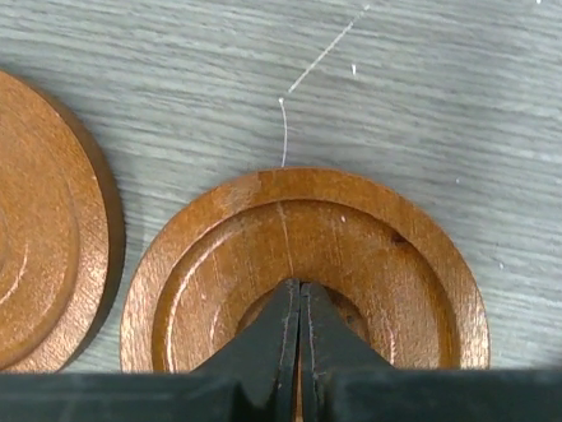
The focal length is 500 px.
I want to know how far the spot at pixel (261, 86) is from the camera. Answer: roughly 155 mm
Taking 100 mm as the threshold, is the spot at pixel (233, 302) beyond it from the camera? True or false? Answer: true
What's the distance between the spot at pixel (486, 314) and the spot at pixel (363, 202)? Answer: roughly 53 mm
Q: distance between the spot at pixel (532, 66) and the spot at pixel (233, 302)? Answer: roughly 113 mm
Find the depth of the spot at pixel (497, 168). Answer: roughly 147 mm
